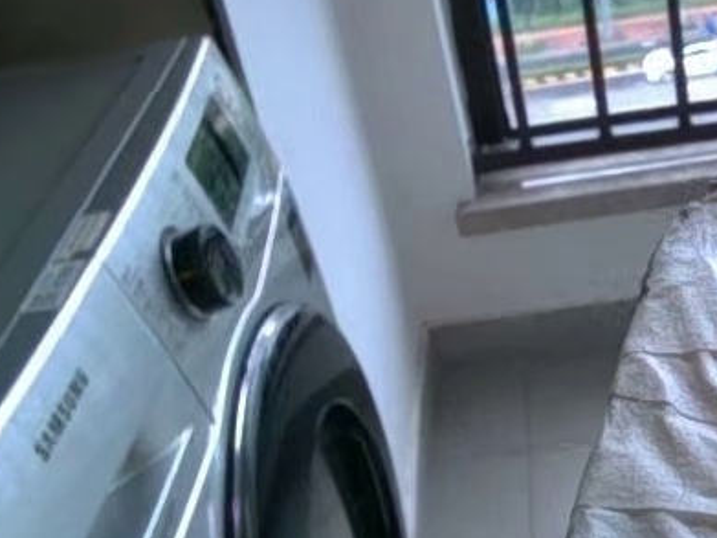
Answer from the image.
Camera-to-surface at [55, 134] range? around 3.3 ft
I need to know which of the surface at [55, 518] and the surface at [536, 177] is farther from the camera. the surface at [536, 177]
How far from the camera would you say the surface at [666, 191] is? around 6.0 ft
Can you tell how far the surface at [354, 19] is from the camera? around 5.9 ft
Work out how far the surface at [505, 403] is from the camera's viewpoint. around 6.4 ft
How far apart are the surface at [474, 190] and the surface at [354, 19] in real space, point to point? around 1.1 ft
How far off is the surface at [474, 190] from whoever took this picture? around 6.3 ft
